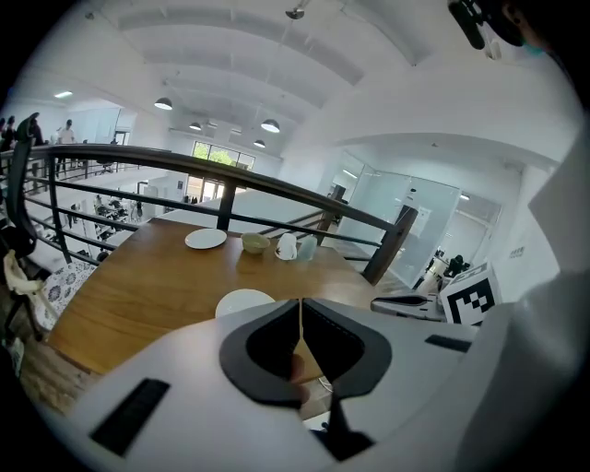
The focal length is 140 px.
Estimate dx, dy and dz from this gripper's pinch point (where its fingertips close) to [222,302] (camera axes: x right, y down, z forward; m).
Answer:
(-0.183, 0.104, 0.174)

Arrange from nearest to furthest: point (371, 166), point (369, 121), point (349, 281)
point (349, 281) → point (369, 121) → point (371, 166)

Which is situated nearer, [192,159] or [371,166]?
[192,159]

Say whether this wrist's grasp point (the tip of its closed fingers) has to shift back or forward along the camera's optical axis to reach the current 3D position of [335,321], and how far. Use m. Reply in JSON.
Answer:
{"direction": "back", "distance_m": 0.037}

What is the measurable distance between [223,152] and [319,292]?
582.7 centimetres

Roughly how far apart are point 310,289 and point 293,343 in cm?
38.6

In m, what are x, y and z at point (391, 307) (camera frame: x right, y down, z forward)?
(0.146, 0.112, 0.179)

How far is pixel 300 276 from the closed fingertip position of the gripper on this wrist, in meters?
0.416

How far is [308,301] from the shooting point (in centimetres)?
9.9

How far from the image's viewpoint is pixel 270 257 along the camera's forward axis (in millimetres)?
554

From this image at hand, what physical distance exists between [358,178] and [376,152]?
0.977 m

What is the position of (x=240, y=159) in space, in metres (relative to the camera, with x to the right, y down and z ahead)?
(-2.212, -2.906, 4.755)

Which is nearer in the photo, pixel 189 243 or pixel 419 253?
pixel 189 243

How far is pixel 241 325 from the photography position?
2.61 inches

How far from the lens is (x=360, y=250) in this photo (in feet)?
12.410

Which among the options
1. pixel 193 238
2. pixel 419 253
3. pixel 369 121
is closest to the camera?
pixel 193 238

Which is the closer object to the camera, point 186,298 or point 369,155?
point 186,298

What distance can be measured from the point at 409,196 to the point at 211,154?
5.876m

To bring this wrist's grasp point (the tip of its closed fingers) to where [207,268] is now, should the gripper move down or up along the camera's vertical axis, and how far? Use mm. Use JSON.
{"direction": "down", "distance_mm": 47}

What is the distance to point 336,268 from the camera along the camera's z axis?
0.662 meters

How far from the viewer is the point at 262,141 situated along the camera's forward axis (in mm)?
4512

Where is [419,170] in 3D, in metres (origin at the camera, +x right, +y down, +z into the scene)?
(3.272, -1.756, 2.823)

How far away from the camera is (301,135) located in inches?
142.16

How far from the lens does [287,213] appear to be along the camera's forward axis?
2282mm

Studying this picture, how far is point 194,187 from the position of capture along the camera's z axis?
3909 mm

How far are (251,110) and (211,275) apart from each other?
4.937 metres

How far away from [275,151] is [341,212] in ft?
17.376
